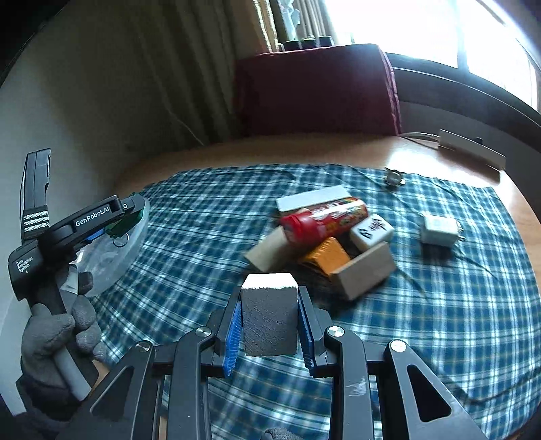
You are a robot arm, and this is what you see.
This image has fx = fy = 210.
Which one's further back, the white charger or the bowl?
the bowl
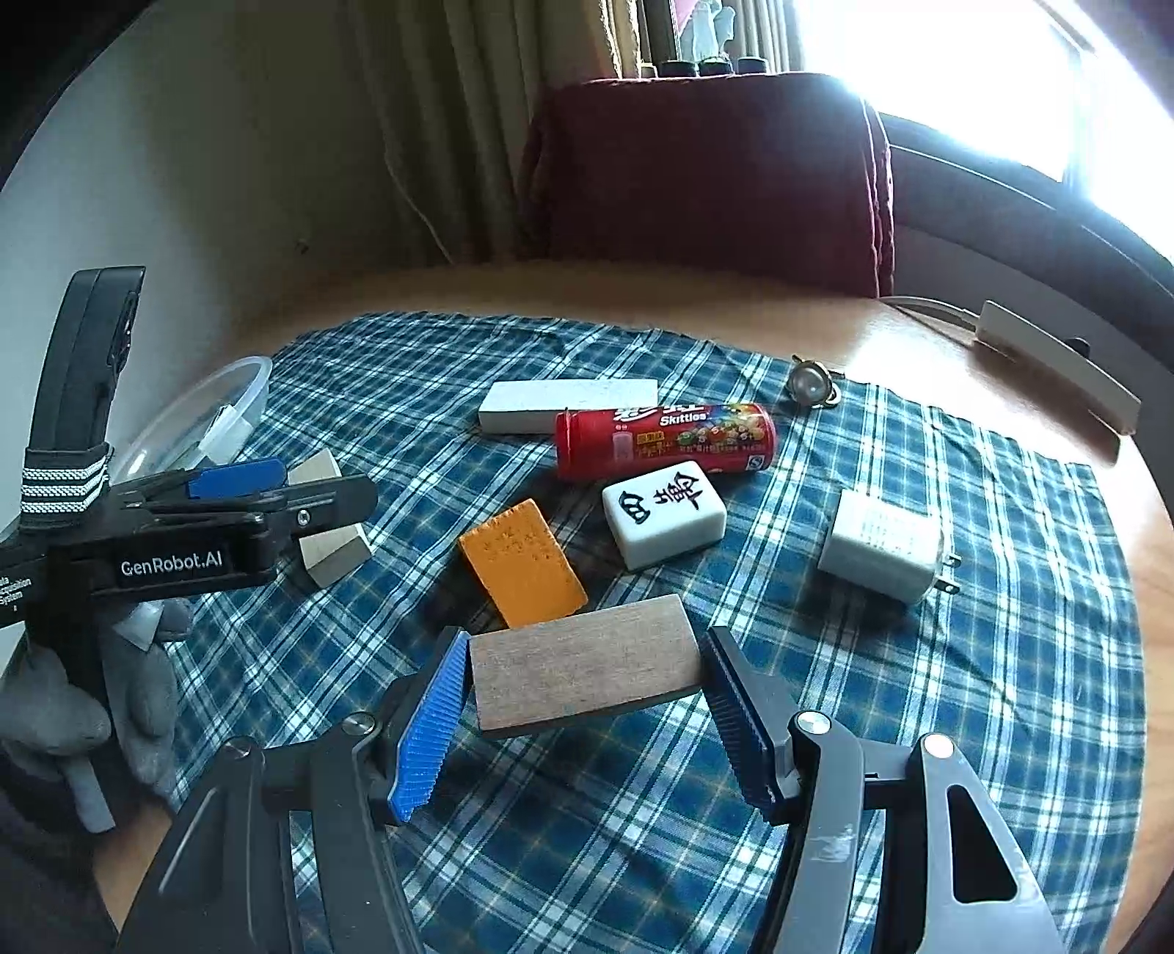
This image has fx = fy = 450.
Which one's further back, the brown wooden block at (582, 674) or the white block at (569, 396)?
the white block
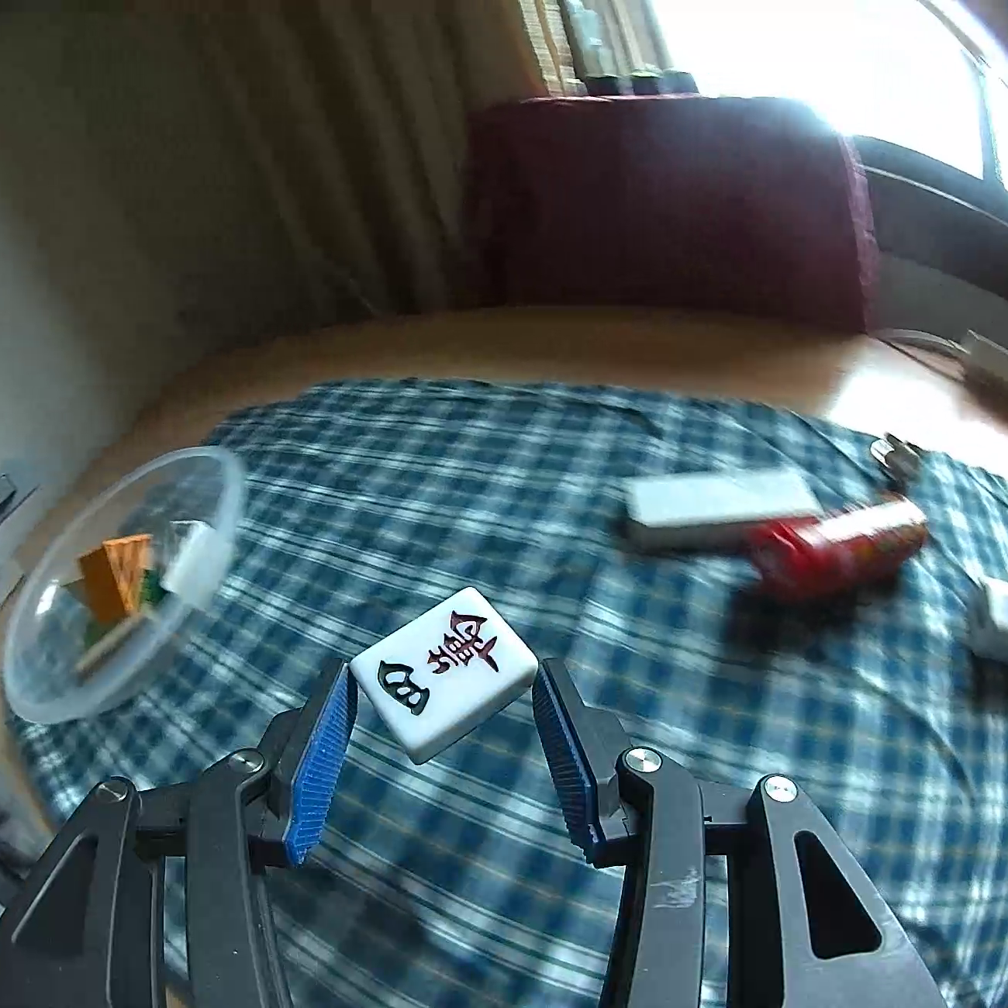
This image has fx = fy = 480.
Which one's further back, the bowl or the white bar?
the bowl
